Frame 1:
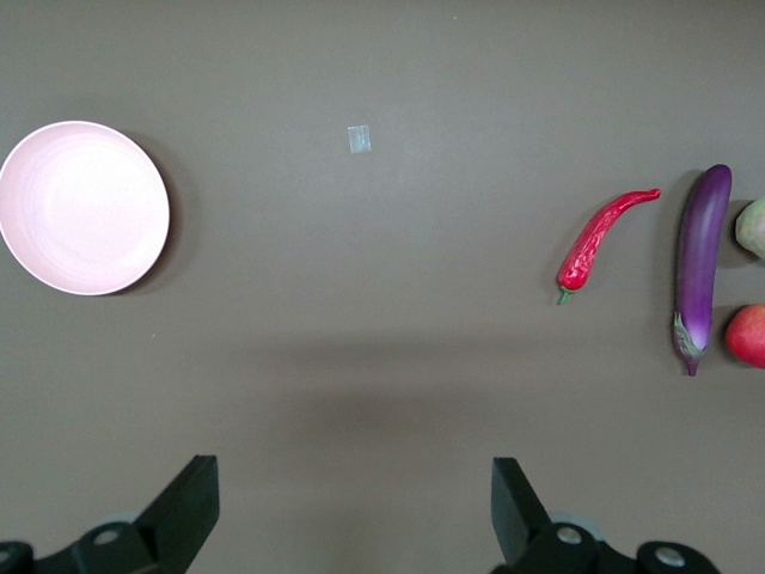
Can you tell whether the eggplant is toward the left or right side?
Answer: right
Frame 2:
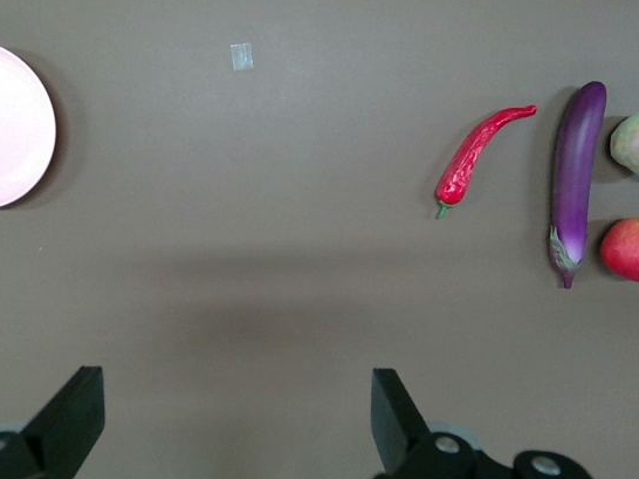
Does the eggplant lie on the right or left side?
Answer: right
